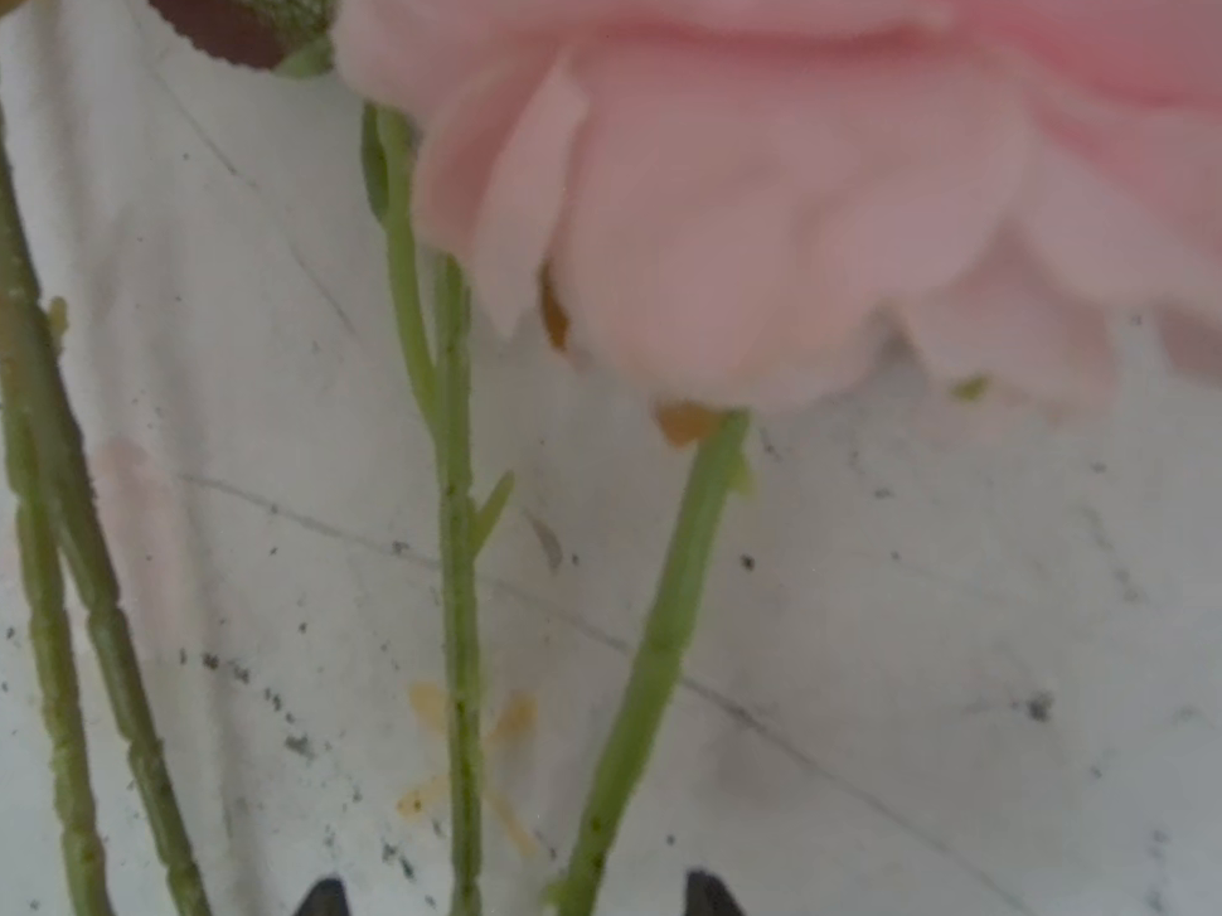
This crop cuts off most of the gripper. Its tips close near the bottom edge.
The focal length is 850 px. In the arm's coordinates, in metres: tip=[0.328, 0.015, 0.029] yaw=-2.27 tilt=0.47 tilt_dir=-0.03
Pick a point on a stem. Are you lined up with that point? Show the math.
Stem: pixel (651, 688)
Where the gripper would land: (567, 813)
Gap right in the picture: about 0.011 m
Gap up in the picture: about 0.017 m
Picture right, in the arm's axes = (cos(yaw), sin(yaw)) = (cos(-2.27), sin(-2.27)) = (-0.644, -0.765)
Picture up, in the arm's axes = (-sin(yaw), cos(yaw)) = (0.765, -0.644)
Move = gap right * picture right + gap up * picture up = 0.011 * (-0.644, -0.765) + 0.017 * (0.765, -0.644) = (0.006, -0.019) m
New position = tip + move = (0.328, 0.015) + (0.006, -0.019) = (0.334, -0.004) m
Length of the move = sqrt(0.006^2 + (-0.019)^2) = 0.01992 m
Lined up (within 0.02 m)? 0.01992 < 0.02, so yes
